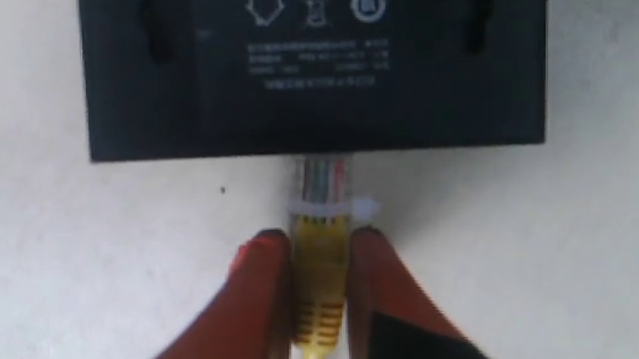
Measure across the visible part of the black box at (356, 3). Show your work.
Physical size: about 8.0 cm
Opposite edges: (79, 8), (545, 1)
Apparent size = sqrt((545 - 79)^2 + (8 - 1)^2) = 466 px
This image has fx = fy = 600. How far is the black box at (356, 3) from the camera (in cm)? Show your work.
Depth = focal length * physical size / apparent size = 600 * 8.0 / 466 = 10.3 cm
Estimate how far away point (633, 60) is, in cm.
13.4
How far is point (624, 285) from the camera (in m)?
0.140
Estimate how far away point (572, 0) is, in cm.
13.2
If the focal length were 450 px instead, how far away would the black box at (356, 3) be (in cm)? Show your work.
Depth = focal length * physical size / apparent size = 450 * 8.0 / 466 = 7.7 cm
